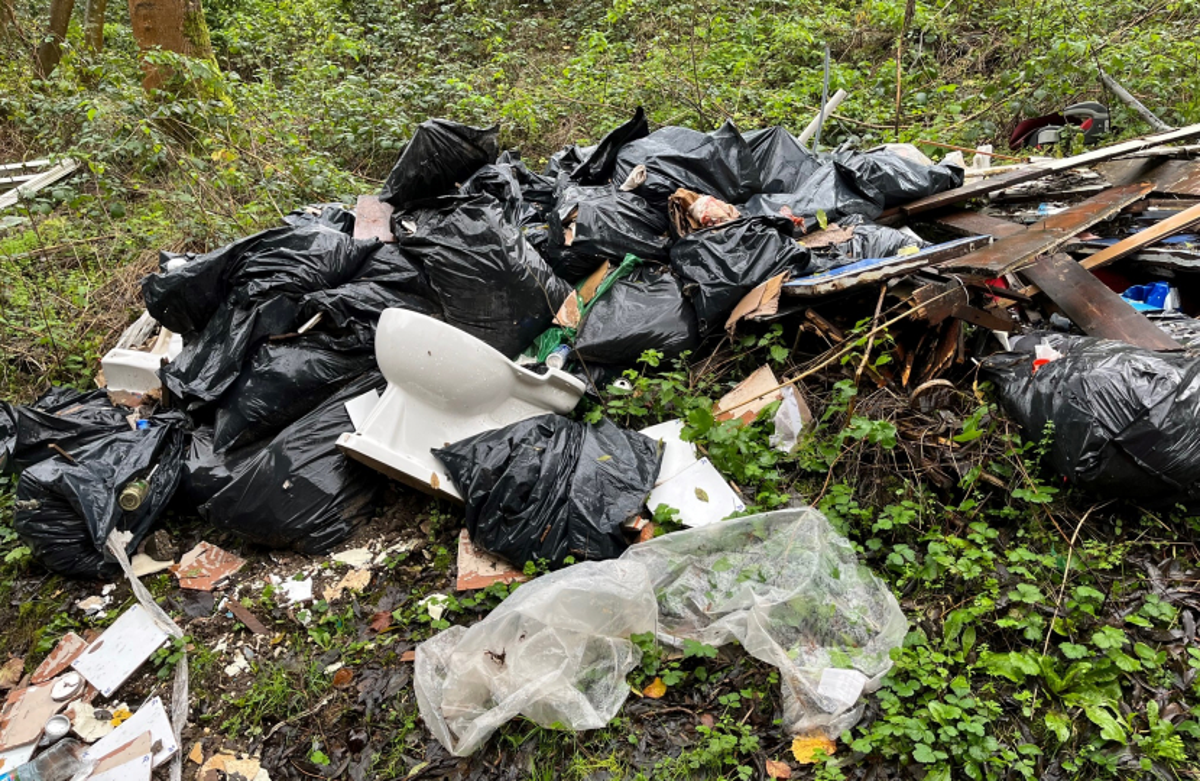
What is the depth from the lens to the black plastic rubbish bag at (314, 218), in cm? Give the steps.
Opposite edges: (284, 216), (354, 226)
Real size across the view ≈ 33.7 cm
Size in pixels = sqrt((354 - 284)^2 + (226 - 216)^2) = 71 px
Focal length ≈ 720 px
Distance from the camera = focal length * real size / size in pixels = 720 * 33.7 / 71 = 341.7 cm
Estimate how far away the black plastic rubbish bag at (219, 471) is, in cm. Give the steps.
Opposite edges: (262, 440), (197, 507)
Real size across the view ≈ 34.3 cm
Size in pixels = sqrt((262 - 197)^2 + (507 - 440)^2) = 93 px
Distance from the camera = focal length * real size / size in pixels = 720 * 34.3 / 93 = 265.5 cm
